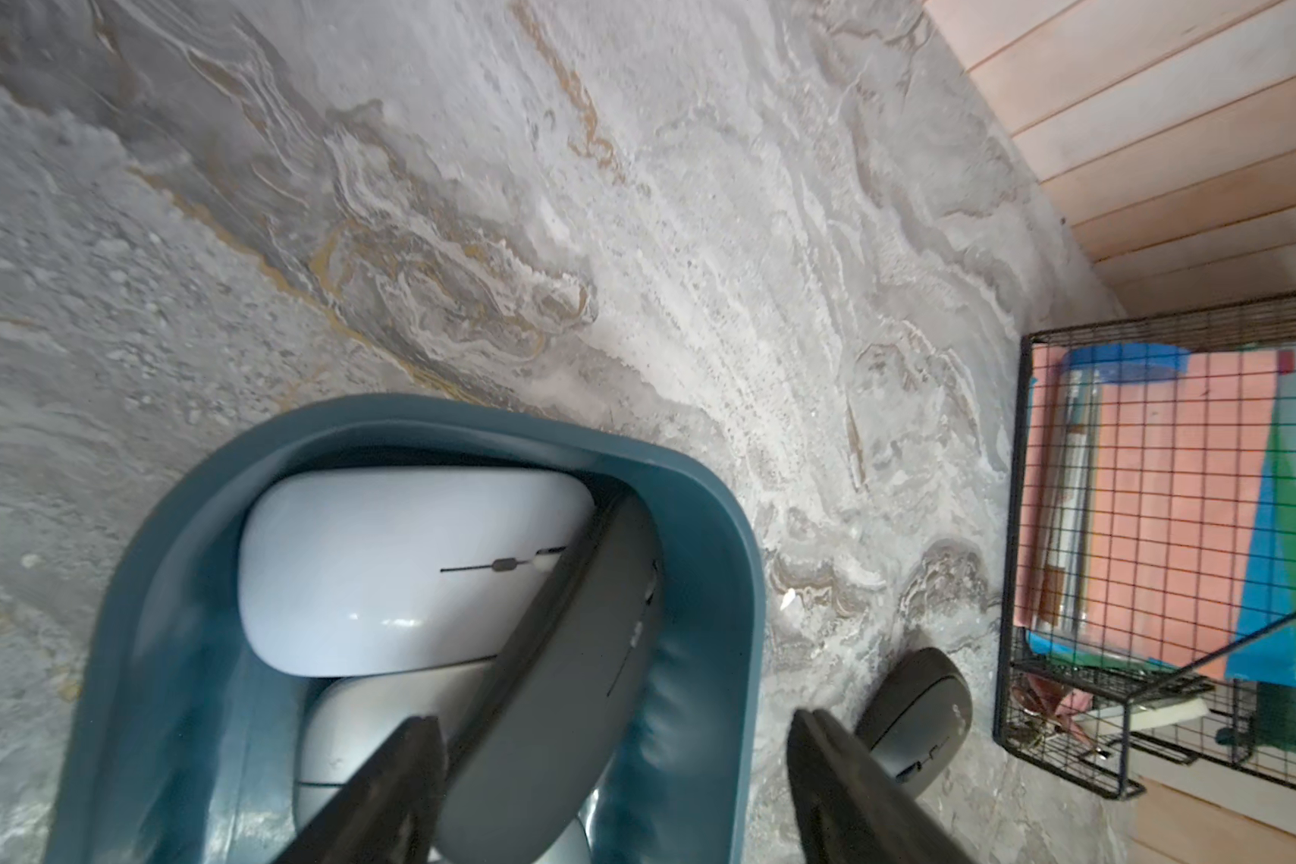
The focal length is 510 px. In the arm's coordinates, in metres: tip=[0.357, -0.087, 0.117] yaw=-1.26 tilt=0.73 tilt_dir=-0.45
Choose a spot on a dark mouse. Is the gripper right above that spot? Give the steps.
Dark mouse: pixel (569, 667)
Going straight down, the gripper lands at: (515, 643)
Error right in the image ≈ 0.015 m
Error up in the image ≈ -0.007 m
Image right, in the arm's axes = (cos(yaw), sin(yaw)) = (cos(-1.26), sin(-1.26)) = (0.306, -0.952)
Image up, in the arm's axes = (-sin(yaw), cos(yaw)) = (0.952, 0.306)
Move = error right · image right + error up · image up = 0.015 · (0.306, -0.952) + (-0.007) · (0.952, 0.306) = (-0.002, -0.016) m
Target = tip + move = (0.357, -0.087) + (-0.002, -0.016) = (0.355, -0.103) m
Length of the move = √((-0.002)² + (-0.016)²) = 0.016 m
Lined up (within 0.02 m)? 0.016 < 0.02, so yes
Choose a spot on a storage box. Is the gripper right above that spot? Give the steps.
Storage box: pixel (721, 576)
Going straight down, the gripper lands at: (515, 643)
Error right in the image ≈ 0.073 m
Error up in the image ≈ 0.009 m
Image right, in the arm's axes = (cos(yaw), sin(yaw)) = (cos(-1.26), sin(-1.26)) = (0.306, -0.952)
Image up, in the arm's axes = (-sin(yaw), cos(yaw)) = (0.952, 0.306)
Move = error right · image right + error up · image up = 0.073 · (0.306, -0.952) + 0.009 · (0.952, 0.306) = (0.031, -0.067) m
Target = tip + move = (0.357, -0.087) + (0.031, -0.067) = (0.388, -0.154) m
Length of the move = √(0.031² + (-0.067)²) = 0.074 m
Lined up (within 0.02 m)? 0.074 ≥ 0.02, so no
